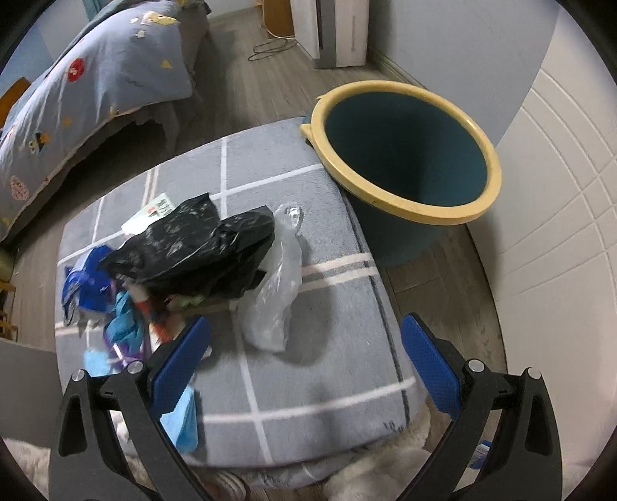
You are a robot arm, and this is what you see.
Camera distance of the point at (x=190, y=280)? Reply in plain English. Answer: The distance between the camera and the point at (x=190, y=280) comes out to 15.3 cm.
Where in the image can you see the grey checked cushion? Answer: (x=328, y=385)
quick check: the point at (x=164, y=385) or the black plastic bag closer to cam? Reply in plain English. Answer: Comparing the point at (x=164, y=385) and the black plastic bag, the smaller distance from the camera belongs to the point at (x=164, y=385).
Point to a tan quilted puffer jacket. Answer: I'd need a view that shows the tan quilted puffer jacket, and this one doesn't.
